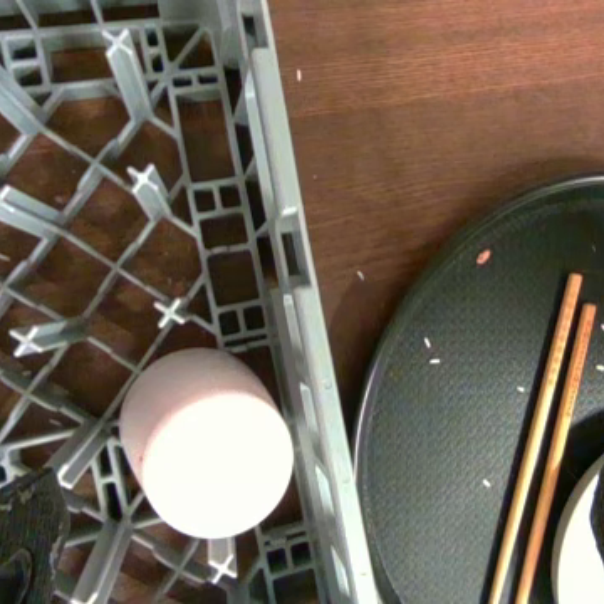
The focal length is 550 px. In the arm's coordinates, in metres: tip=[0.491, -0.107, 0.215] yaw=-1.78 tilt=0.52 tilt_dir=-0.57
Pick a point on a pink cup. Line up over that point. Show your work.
Pink cup: pixel (207, 440)
Spot straight below the gripper: (265, 393)
Error right in the image ≈ -0.022 m
Error up in the image ≈ -0.016 m
Image right, in the arm's axes = (cos(yaw), sin(yaw)) = (cos(-1.78), sin(-1.78)) = (-0.208, -0.978)
Image up, in the arm's axes = (-sin(yaw), cos(yaw)) = (0.978, -0.208)
Move = error right × image right + error up × image up = -0.022 × (-0.208, -0.978) + (-0.016) × (0.978, -0.208) = (-0.011, 0.025) m
New position = tip + move = (0.491, -0.107) + (-0.011, 0.025) = (0.480, -0.082) m
Length of the move = √((-0.011)² + 0.025²) = 0.027 m
Already lined up (within 0.02 m)? 0.027 ≥ 0.02, so no
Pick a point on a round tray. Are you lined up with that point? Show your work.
Round tray: pixel (467, 386)
Spot straight below the gripper: (265, 393)
Error right in the image ≈ 0.131 m
Error up in the image ≈ -0.010 m
Image right, in the arm's axes = (cos(yaw), sin(yaw)) = (cos(-1.78), sin(-1.78)) = (-0.208, -0.978)
Image up, in the arm's axes = (-sin(yaw), cos(yaw)) = (0.978, -0.208)
Move = error right × image right + error up × image up = 0.131 × (-0.208, -0.978) + (-0.010) × (0.978, -0.208) = (-0.037, -0.126) m
New position = tip + move = (0.491, -0.107) + (-0.037, -0.126) = (0.454, -0.233) m
Length of the move = √((-0.037)² + (-0.126)²) = 0.131 m
Lined up (within 0.02 m)? 0.131 ≥ 0.02, so no
